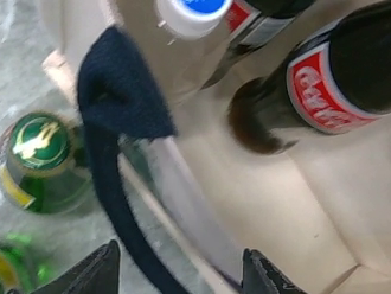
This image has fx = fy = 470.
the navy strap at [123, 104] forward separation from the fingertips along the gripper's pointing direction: 3 cm
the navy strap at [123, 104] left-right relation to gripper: Left
